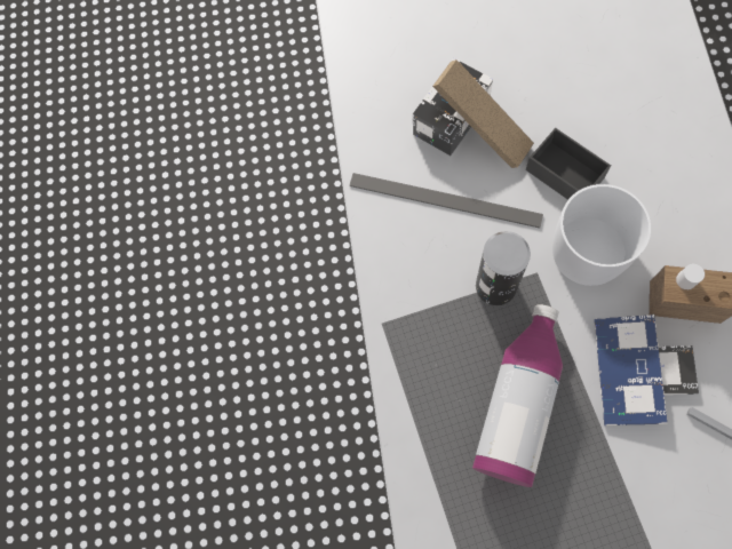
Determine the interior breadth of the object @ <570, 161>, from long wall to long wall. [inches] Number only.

2.0

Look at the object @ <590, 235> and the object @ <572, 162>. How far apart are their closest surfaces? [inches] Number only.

0.4

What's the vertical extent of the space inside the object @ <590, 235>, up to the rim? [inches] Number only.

3.6

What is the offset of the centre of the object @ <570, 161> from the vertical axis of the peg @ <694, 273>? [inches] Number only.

8.2

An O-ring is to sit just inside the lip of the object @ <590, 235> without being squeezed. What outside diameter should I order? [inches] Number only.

3.9

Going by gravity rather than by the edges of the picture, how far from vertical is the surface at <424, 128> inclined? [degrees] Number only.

1

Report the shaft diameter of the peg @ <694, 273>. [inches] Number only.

0.9

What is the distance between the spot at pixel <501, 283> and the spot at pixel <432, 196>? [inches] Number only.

7.7

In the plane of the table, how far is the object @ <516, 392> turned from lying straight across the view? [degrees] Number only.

72

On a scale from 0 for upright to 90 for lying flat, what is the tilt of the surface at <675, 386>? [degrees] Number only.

90

